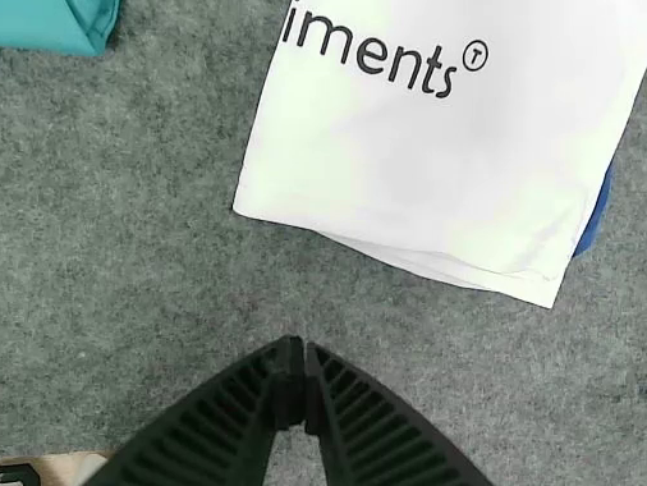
From the lens, pixel (353, 180) is about 22.3 centimetres away.
Relative to the camera, pixel (432, 391) sits at a depth of 27.8 centimetres.
From the look of it, pixel (496, 395) is 28.4 centimetres from the camera.
The distance from the camera to pixel (160, 188) is 24.6 centimetres.
